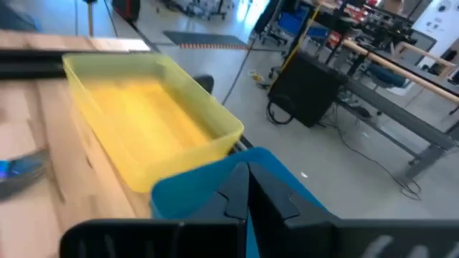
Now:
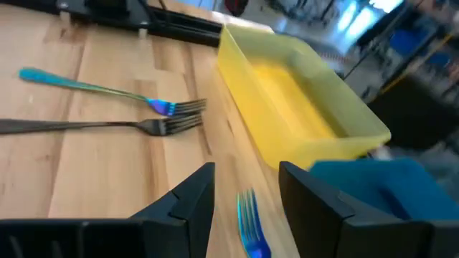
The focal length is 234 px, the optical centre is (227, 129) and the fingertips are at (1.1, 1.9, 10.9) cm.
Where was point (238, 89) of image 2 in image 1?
[93, 122]
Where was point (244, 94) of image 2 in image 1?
[98, 126]
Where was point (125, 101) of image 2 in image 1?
out of view
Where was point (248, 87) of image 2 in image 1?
[98, 120]
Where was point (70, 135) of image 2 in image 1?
out of view
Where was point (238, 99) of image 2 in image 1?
[96, 132]
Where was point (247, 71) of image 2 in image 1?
[91, 104]
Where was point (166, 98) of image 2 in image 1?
[2, 155]
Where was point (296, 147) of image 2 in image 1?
[144, 172]
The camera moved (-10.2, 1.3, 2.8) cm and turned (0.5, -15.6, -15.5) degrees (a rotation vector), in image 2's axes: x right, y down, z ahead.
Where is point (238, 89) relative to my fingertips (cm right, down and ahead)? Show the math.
Match in image 1: (93, 122)
Lens distortion: small
With the camera's turn undone = (93, 122) rotated by (-0.5, 15.6, 15.5) degrees = (173, 101)
Shift in x = 173 - 238 = -65 px
Pixels from centre = 173 - 227 = -54 px
Depth = (focal length * move right - pixels from centre * move ahead) / shift = (234 * (-10.2) - (-54) * 2.8) / (-65) = (-2386.8 - (-151.2)) / (-65) = -2235.6 / (-65) = 34.4 cm
Right of the camera = (x - centre x) * depth / focal length = (238 - 227) * 34.4 / 234 = 1.6 cm
Down from the camera = (y - centre y) * depth / focal length = (89 - 129) * 34.4 / 234 = -5.9 cm
From the fingertips = (right, down, depth) - fingertips = (1.6, -5.9, 34.4) - (1.1, 1.9, 10.9) = (0.5, -7.8, 23.5) cm
Between the fingers? no
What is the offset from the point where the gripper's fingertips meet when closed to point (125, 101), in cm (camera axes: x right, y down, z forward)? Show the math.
Match in image 1: out of view, so can't triangulate
Depth by eye ≈ 27.6 cm
Right of the camera = (x - centre x) * depth / focal length = (125 - 227) * 27.6 / 234 = -12.0 cm
Down from the camera = (y - centre y) * depth / focal length = (101 - 129) * 27.6 / 234 = -3.3 cm
From the fingertips = (right, down, depth) - fingertips = (-12.0, -3.3, 27.6) - (1.1, 1.9, 10.9) = (-13.1, -5.2, 16.7) cm
Between the fingers? no
